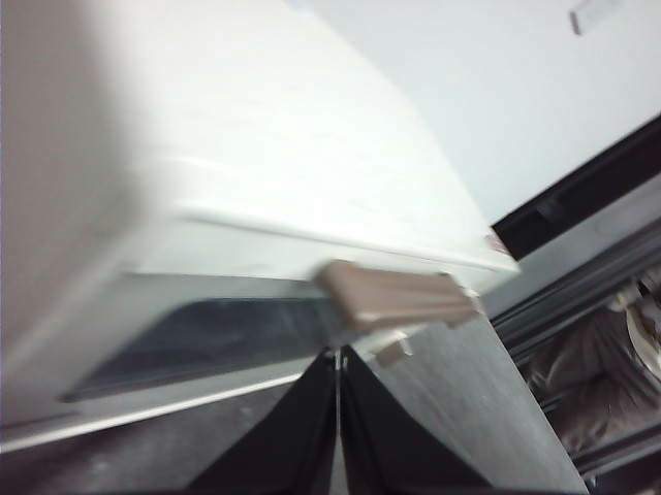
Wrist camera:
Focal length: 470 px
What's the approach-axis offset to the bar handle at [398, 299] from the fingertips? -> About 6.5 centimeters, forward only.
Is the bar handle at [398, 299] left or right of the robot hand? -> My answer: right.
